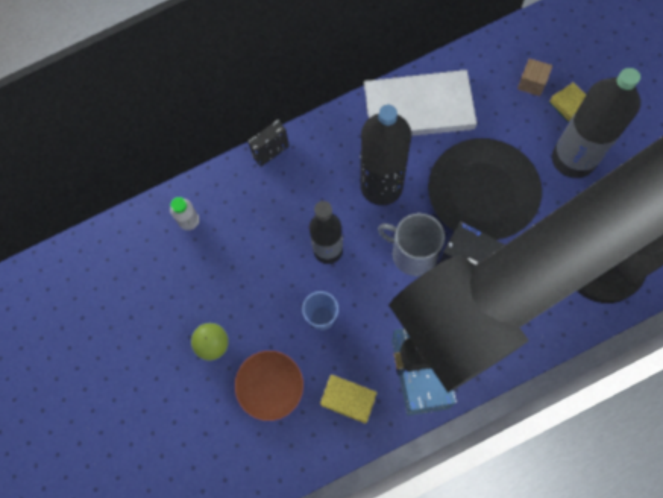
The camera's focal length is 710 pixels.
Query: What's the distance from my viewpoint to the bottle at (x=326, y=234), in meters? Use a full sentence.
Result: Measured from the camera, the bottle at (x=326, y=234) is 1.26 m away.
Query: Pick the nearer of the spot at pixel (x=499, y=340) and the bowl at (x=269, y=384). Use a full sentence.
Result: Between the spot at pixel (x=499, y=340) and the bowl at (x=269, y=384), the one closer to the camera is the spot at pixel (x=499, y=340).
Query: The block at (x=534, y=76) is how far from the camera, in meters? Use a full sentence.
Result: From the viewpoint of this photo, the block at (x=534, y=76) is 1.47 m away.
